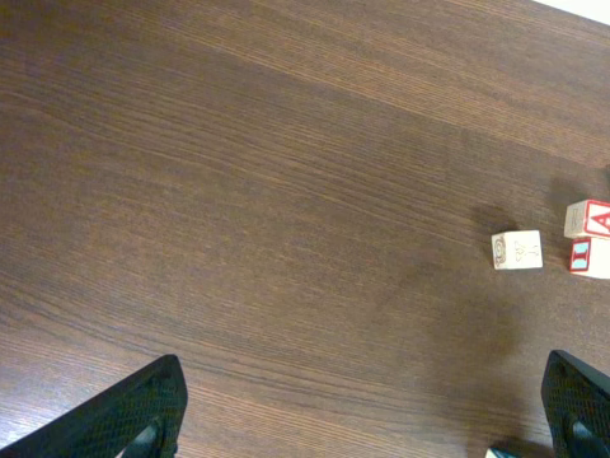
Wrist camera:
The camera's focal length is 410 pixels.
Query: Measured side to side, is the cube at (516, 246) larger than 0.07 m? (yes/no)
Result: no
